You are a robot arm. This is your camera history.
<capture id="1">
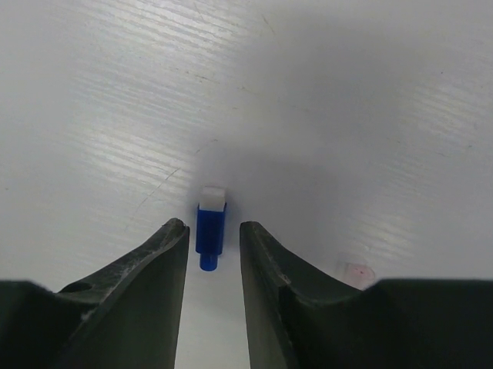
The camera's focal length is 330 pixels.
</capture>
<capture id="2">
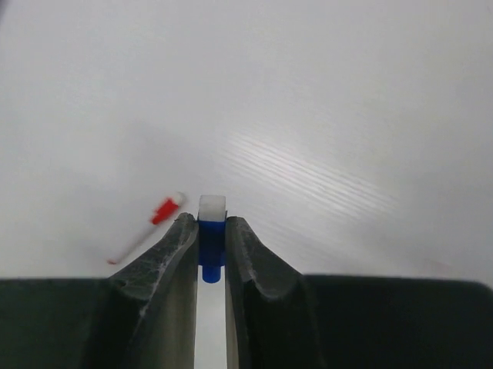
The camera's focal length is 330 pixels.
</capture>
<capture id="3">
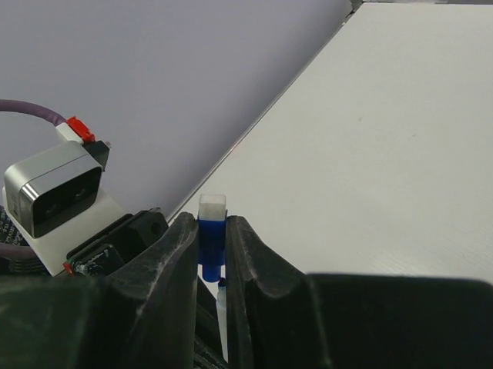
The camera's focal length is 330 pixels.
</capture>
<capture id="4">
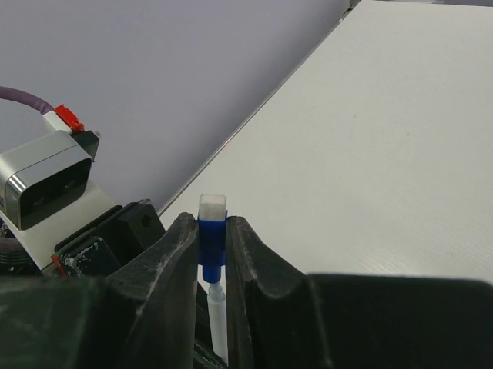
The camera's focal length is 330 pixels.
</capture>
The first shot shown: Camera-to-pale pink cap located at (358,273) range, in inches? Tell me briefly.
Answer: 6.7 inches or so.
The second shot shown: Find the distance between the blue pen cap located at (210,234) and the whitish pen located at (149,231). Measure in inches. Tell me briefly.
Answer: Roughly 8.9 inches in a straight line.
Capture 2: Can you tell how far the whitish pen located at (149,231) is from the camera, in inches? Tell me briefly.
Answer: 13.6 inches, roughly.
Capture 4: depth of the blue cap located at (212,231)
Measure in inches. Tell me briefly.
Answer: Depth: 5.4 inches.
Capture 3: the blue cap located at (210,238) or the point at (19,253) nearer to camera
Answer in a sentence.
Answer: The blue cap located at (210,238) is nearer the lens.
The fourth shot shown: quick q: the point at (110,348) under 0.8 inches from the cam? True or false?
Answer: False.
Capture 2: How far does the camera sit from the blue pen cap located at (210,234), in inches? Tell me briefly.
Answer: About 5.5 inches from the camera.
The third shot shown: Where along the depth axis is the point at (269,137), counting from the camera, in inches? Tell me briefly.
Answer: 25.4 inches or so.
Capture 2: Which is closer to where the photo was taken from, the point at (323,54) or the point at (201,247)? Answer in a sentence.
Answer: The nearer one is the point at (201,247).
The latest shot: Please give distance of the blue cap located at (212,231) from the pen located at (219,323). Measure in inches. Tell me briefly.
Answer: Around 2.4 inches.
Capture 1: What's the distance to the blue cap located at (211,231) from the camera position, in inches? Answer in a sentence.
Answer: It's about 6.0 inches away.
